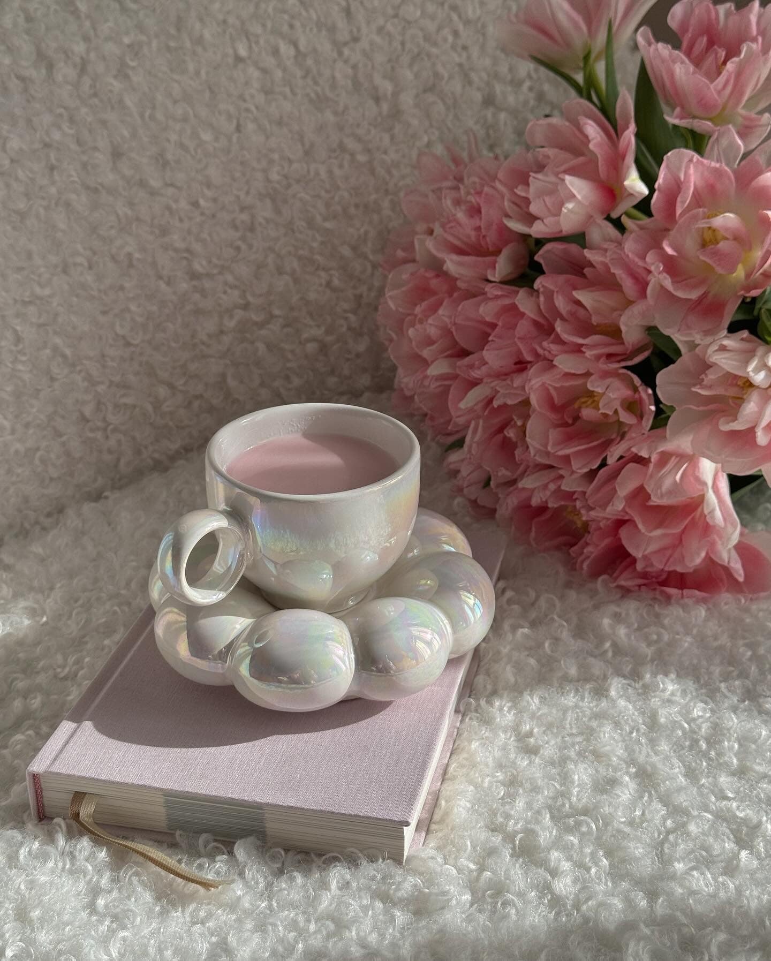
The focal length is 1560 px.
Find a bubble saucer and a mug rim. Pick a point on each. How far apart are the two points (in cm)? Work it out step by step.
Bubble saucer: at (342, 641), depth: about 64.1 cm
Mug rim: at (315, 497), depth: about 63.8 cm
Gap in the image plane: about 6.0 cm
Depth gap = 64.1 - 63.8 = 0.3 cm
Distance = sqrt(gap in the image plane^2 + depth gap^2) = sqrt(6.0^2 + 0.3^2) = 6.0 cm
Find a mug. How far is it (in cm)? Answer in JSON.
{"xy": [296, 523], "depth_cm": 64.2}
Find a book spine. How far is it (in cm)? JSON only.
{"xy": [81, 708], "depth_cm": 65.2}
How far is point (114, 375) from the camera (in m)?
0.838
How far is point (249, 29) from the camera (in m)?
0.805
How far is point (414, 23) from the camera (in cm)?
84.2
